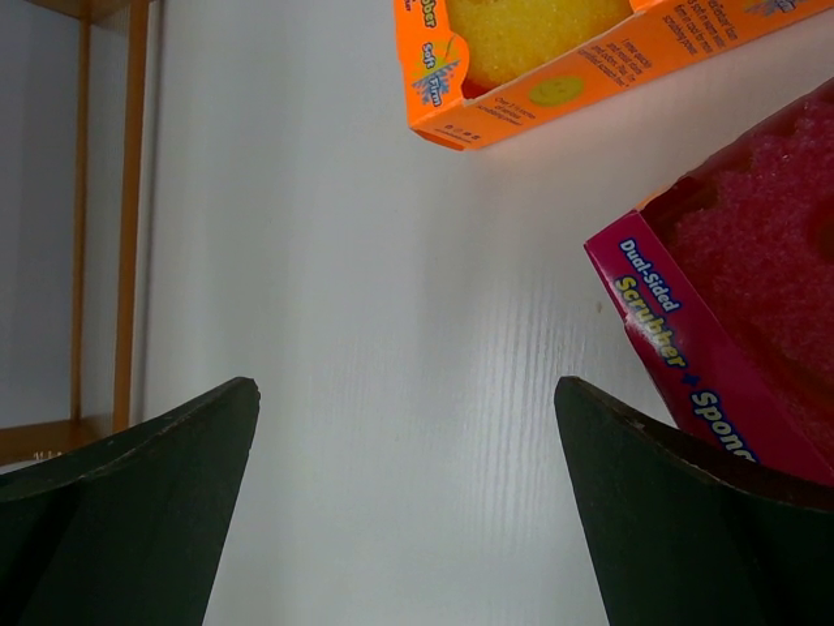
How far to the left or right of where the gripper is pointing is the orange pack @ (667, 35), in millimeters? right by 76
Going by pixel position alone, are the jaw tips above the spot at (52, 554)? yes
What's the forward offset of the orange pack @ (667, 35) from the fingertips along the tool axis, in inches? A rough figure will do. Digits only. 3
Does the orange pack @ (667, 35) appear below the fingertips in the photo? no
